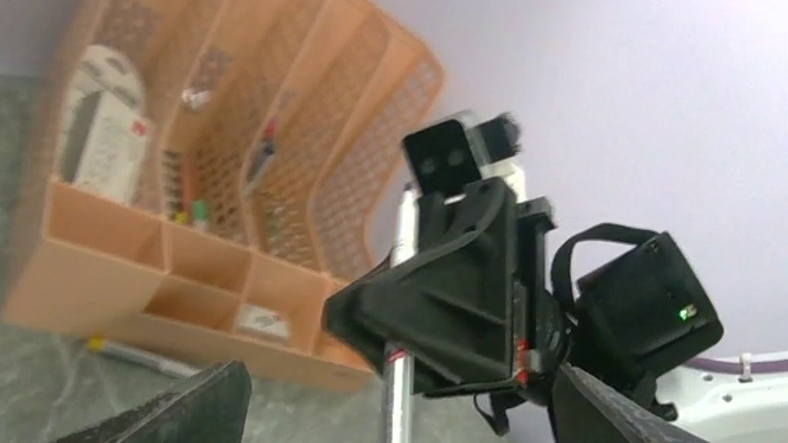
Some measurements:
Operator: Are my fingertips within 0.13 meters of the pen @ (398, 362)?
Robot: yes
